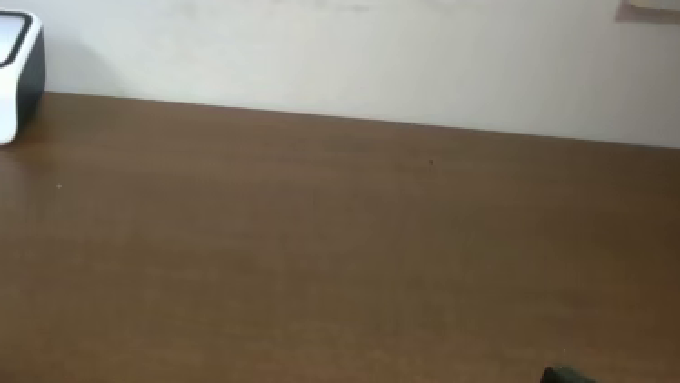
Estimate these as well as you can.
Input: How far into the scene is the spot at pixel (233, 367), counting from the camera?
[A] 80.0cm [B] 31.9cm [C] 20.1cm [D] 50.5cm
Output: [B]
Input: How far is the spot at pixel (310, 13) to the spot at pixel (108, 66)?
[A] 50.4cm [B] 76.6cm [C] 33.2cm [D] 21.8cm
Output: [D]
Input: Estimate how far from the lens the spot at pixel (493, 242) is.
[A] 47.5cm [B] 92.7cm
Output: [A]
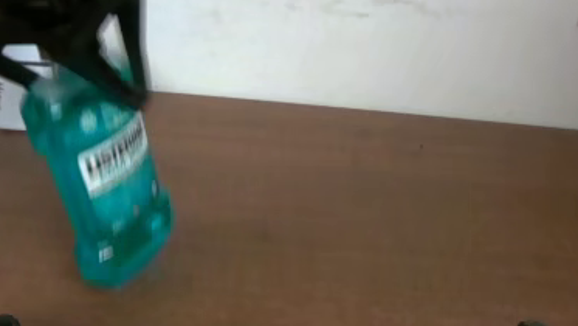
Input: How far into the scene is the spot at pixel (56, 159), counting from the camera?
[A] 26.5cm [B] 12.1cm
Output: [A]
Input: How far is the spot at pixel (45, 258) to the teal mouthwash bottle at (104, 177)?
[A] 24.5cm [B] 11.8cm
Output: [B]
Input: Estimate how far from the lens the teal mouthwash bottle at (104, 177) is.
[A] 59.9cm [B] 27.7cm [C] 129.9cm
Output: [B]
